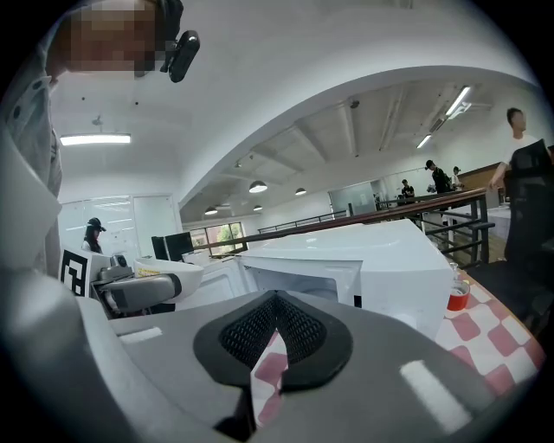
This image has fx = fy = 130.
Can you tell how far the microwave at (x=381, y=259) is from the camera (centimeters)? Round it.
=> 13 centimetres.
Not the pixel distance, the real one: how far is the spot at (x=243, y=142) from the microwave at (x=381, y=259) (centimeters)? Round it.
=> 183 centimetres.
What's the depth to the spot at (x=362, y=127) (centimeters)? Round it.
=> 322 centimetres.
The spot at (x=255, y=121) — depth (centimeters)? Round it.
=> 134 centimetres.
